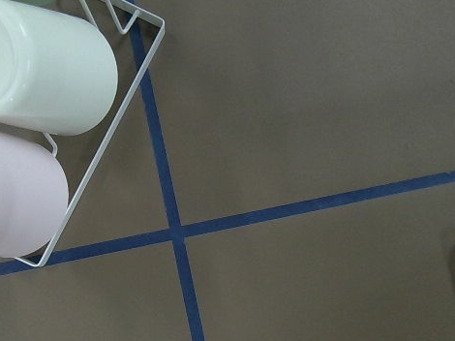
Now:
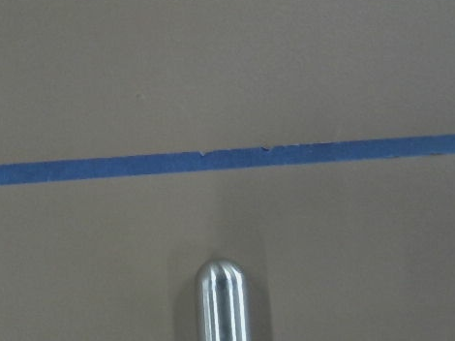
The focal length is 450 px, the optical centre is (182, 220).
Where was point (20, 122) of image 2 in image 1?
[344, 168]
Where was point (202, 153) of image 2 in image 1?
[449, 173]
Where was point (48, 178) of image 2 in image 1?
[365, 198]
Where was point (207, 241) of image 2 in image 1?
out of view
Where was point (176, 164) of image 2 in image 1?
[435, 180]
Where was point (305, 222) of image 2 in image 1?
out of view
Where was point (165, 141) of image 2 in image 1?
[426, 168]
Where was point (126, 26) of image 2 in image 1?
[392, 107]
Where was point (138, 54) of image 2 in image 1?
[402, 121]
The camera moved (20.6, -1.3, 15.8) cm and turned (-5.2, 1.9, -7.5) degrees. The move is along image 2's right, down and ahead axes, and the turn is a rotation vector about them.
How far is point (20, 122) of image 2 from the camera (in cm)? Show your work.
Match in image 1: (344, 168)
Lens distortion: small
Without the rotation = (344, 168) rotated by (5.2, -1.9, 7.5) degrees = (337, 148)
Parallax in x = 337 - 20 = 317 px
Pixels from centre = 337 - 182 = 155 px
Depth = (focal length × move right - pixels from centre × move ahead) / parallax = (450 × 20.6 - 155 × 15.8) / 317 = (9270 - 2449) / 317 = 6821 / 317 = 21.5 cm
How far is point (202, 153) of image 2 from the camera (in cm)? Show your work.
Match in image 1: (449, 173)
Lens distortion: small
Without the rotation = (449, 173) rotated by (5.2, -1.9, 7.5) degrees = (438, 167)
Parallax in x = 438 - 202 = 236 px
Pixels from centre = 438 - 182 = 256 px
Depth = (focal length × move right - pixels from centre × move ahead) / parallax = (450 × 20.6 - 256 × 15.8) / 236 = (9270 - 4044.8) / 236 = 5225.2 / 236 = 22.1 cm
